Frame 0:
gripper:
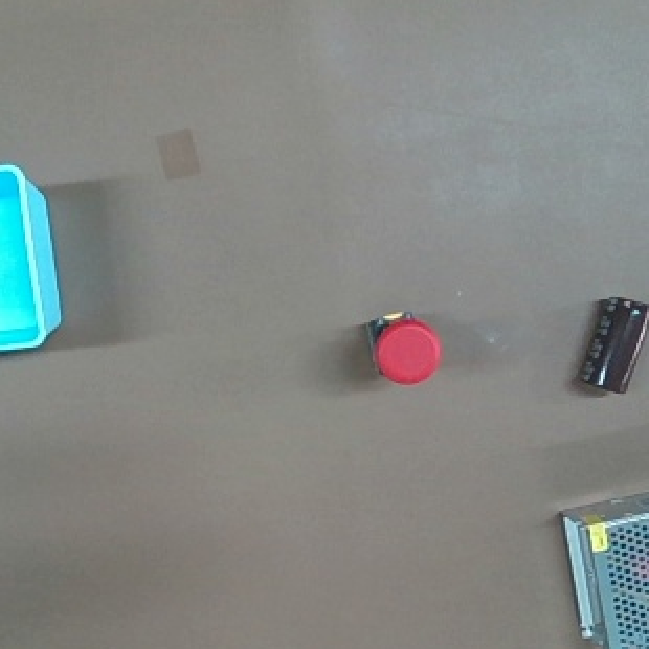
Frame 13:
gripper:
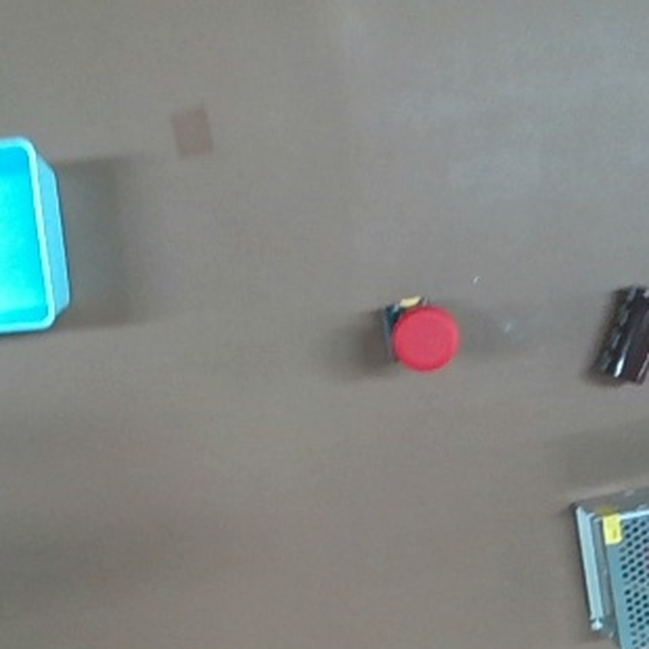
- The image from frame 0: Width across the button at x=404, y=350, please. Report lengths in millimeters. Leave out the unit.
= 43
